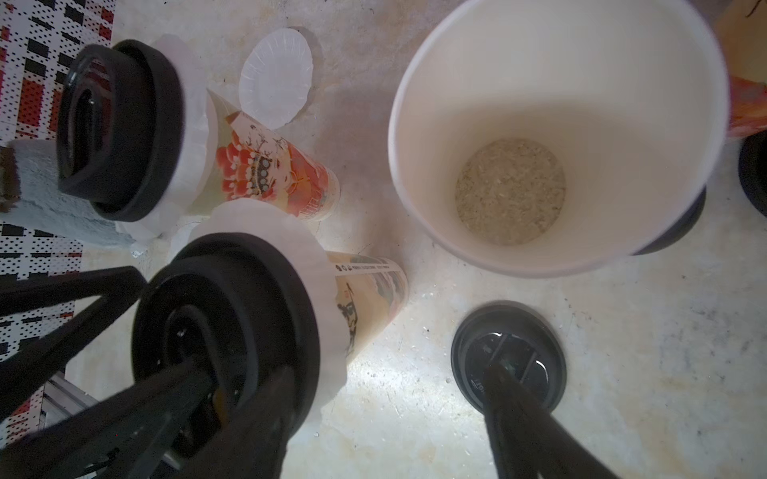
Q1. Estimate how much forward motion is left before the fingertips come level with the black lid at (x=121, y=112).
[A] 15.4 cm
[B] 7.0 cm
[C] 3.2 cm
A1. B

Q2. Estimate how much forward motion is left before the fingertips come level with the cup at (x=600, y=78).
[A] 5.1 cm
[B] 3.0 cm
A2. A

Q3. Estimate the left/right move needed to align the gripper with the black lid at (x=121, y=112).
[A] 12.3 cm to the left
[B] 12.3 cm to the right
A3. A

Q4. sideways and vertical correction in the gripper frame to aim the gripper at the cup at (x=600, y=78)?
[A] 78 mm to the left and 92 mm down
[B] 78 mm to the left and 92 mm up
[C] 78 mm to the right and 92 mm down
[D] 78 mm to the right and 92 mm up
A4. D

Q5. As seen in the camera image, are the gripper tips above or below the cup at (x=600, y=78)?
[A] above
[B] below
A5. B

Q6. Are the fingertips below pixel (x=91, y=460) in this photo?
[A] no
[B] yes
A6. A

